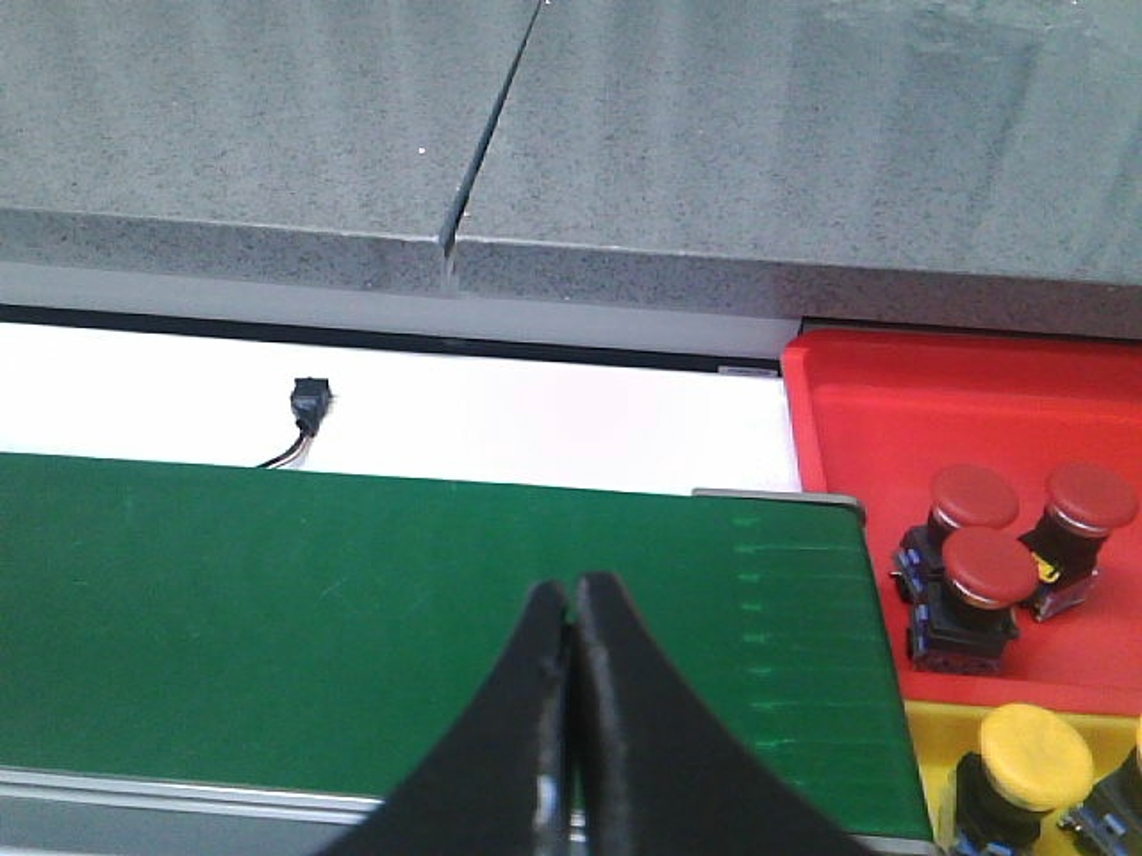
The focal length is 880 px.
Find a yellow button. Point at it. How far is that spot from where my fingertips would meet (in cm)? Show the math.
Where the fingertips would meet: pixel (588, 648), depth: about 11.7 cm
Yellow button: pixel (1037, 758), depth: about 30.8 cm
Forward = object depth - fingertip depth = 30.8 - 11.7 = 19.1 cm
Right of the fingertips: about 16.1 cm
Down from the fingertips: about 9.0 cm
Total distance = sqrt(forward^2 + right^2 + down^2) = sqrt(19.1^2 + 16.1^2 + 9.0^2) = 26.6 cm
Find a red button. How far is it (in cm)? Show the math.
Location: (993, 571)
Opposite edges: (970, 528), (1009, 606)
Apparent span = sqrt((1009 - 970)^2 + (606 - 528)^2) = 87 px
Physical span: about 3.6 cm
Distance from the camera = focal length * physical span / apparent span = 880 * 3.6 / 87 = 36.4 cm
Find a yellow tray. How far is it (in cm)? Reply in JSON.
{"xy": [946, 730], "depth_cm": 37.3}
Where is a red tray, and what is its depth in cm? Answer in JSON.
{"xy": [889, 409], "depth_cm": 55.3}
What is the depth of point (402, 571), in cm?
37.2
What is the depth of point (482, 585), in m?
0.37
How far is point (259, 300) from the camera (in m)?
0.58
